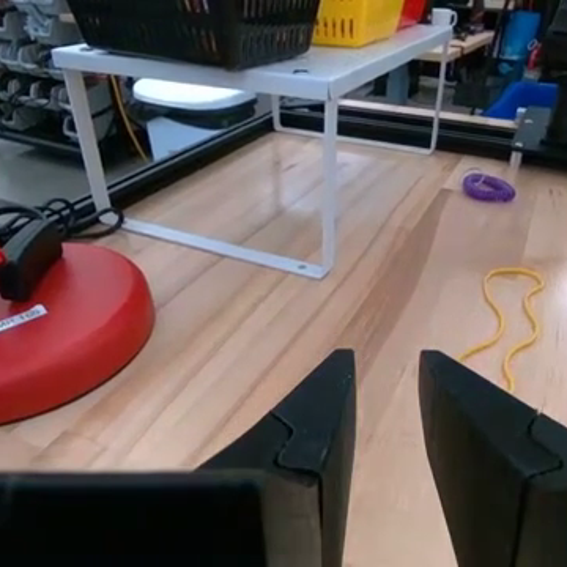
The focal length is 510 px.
> How far forward along the gripper's pointing direction does the yellow bin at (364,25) sit relative to the gripper's fingertips? Reply in plain English.
330 millimeters in the pointing direction.
> Please report the up or down distance, in the wrist camera image, between the gripper's pointing line and the yellow bin. Reply in plain English.
Move 110 millimeters up.
